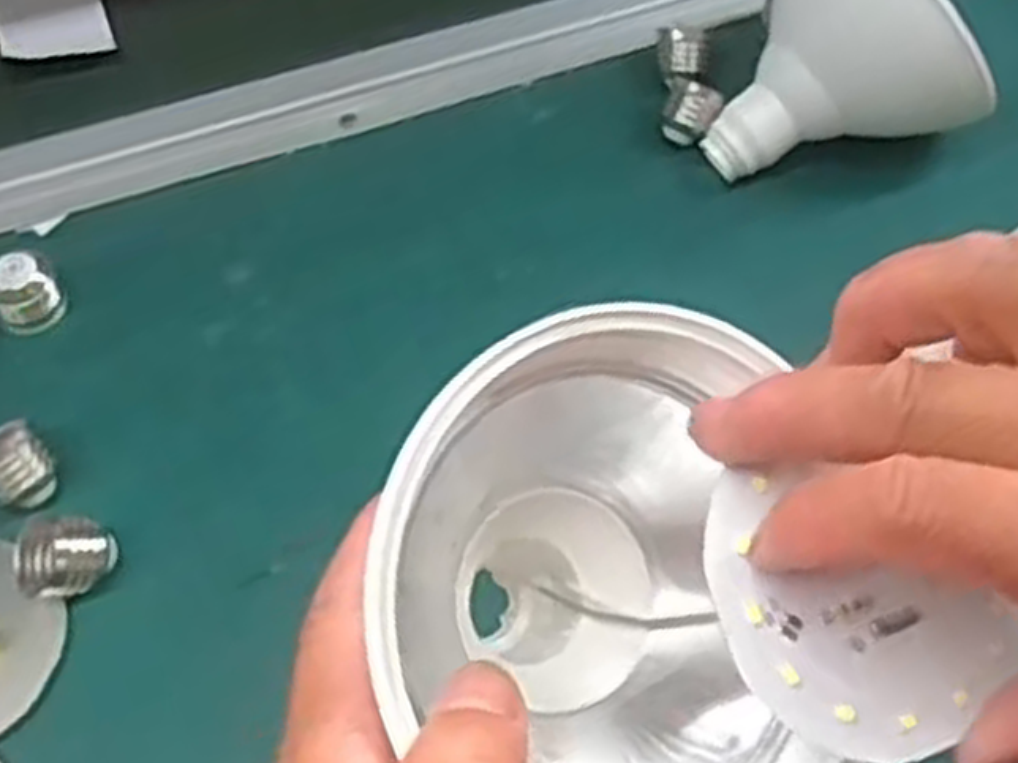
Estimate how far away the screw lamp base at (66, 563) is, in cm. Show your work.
Edge pixels: (11, 554), (121, 554)
Physical size ≈ 3.7 cm
Size in pixels = 121 - 11 = 110 px
Focal length ≈ 1260 px
Distance from the camera = focal length · physical size / size in pixels = 1260 · 3.7 / 110 = 42.4 cm
